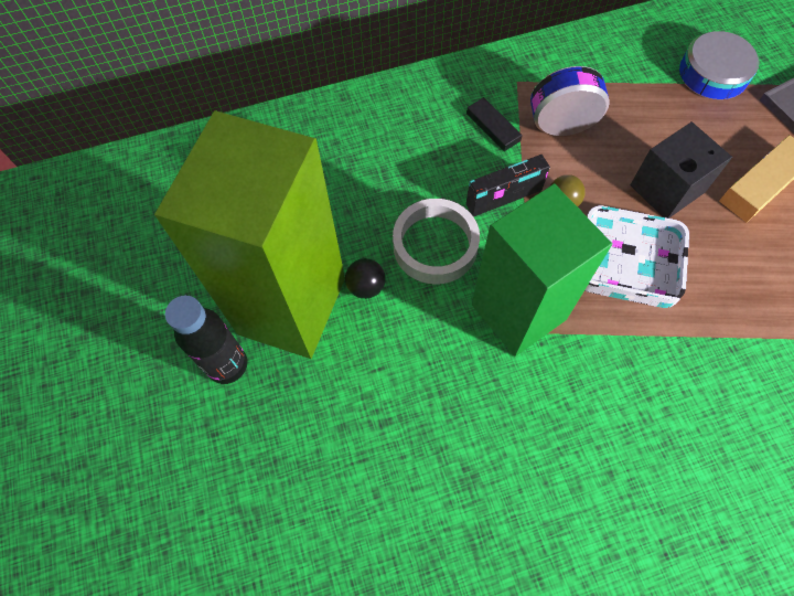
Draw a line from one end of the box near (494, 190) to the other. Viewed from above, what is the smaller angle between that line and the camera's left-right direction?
~23°.
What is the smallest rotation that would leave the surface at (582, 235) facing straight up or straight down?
~0°.
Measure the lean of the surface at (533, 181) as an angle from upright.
~0°.
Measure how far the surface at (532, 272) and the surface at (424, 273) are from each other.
~18 centimetres.
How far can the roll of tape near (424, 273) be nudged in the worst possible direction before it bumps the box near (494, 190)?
~1 centimetre.
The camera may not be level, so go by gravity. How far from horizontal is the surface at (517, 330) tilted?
~90°.
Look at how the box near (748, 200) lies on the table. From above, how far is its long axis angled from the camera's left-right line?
~41°.
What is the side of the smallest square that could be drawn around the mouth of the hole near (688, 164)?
~2 centimetres.
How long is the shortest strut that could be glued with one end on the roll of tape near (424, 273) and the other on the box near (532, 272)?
~3 centimetres.
